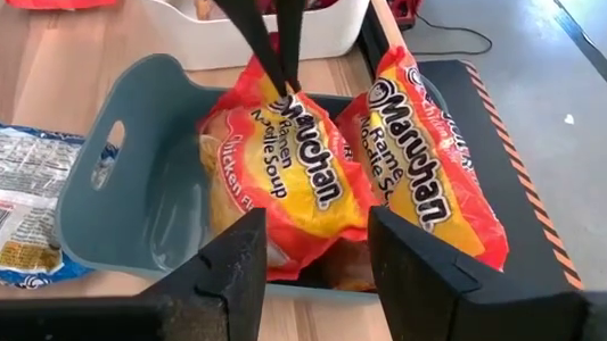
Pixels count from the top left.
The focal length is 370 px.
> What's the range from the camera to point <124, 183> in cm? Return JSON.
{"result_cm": 23.6}
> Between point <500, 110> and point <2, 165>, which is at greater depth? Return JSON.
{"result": "point <500, 110>"}
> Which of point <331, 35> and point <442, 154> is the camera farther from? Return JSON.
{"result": "point <331, 35>"}
